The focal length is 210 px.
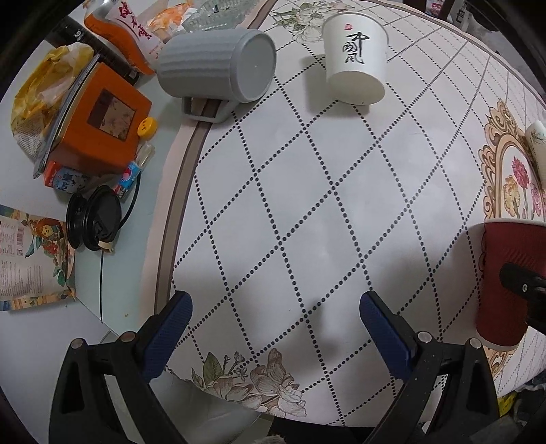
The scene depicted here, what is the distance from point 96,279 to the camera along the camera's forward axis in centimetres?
22.3

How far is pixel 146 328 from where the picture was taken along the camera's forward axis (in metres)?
0.072

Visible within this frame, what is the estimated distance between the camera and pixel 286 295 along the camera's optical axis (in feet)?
0.537

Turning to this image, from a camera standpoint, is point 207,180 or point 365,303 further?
point 207,180

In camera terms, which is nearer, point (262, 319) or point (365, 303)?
point (365, 303)

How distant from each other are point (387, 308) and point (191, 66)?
0.748ft

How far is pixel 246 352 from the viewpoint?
0.543ft

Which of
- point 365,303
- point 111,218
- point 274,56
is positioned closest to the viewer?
point 365,303

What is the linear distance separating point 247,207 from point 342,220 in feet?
0.260

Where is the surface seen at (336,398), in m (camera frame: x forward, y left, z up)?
(0.143, -0.058, -0.155)

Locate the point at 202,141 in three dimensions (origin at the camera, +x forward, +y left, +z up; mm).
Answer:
(195, 74, 93)

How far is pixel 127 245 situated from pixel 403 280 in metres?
0.295

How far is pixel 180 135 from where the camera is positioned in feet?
0.663

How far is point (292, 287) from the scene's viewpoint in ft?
0.535

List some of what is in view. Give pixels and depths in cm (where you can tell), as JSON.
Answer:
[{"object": "black lid", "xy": [92, 219]}, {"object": "grey mug", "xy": [218, 72], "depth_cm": 13.1}]

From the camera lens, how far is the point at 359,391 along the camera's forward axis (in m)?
0.140

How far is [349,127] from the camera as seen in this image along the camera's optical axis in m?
0.165

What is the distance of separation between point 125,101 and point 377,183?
0.304 metres
